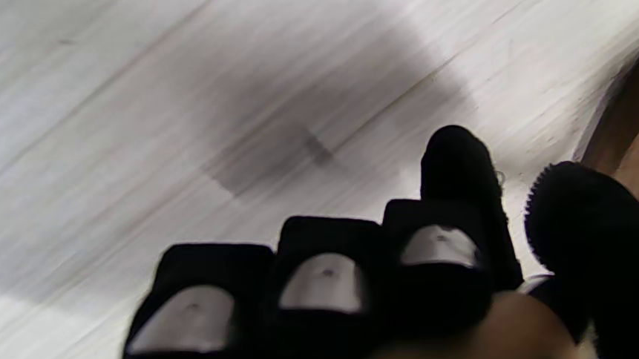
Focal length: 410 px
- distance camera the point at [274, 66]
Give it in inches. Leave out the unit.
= 3.9
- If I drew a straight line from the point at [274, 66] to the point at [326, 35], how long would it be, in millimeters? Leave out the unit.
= 15
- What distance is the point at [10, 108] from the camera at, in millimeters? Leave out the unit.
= 80
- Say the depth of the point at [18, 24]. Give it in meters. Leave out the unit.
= 0.072
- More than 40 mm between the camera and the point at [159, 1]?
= Yep.
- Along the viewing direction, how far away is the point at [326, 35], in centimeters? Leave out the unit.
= 9.9
